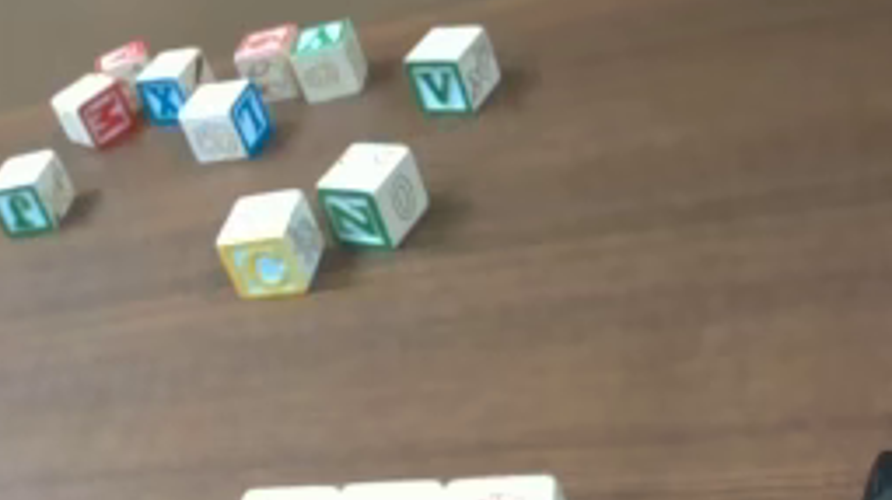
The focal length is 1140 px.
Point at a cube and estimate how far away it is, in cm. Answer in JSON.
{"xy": [369, 190], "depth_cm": 44.1}
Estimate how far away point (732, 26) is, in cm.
50.6
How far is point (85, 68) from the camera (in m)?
0.73
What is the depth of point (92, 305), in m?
0.49
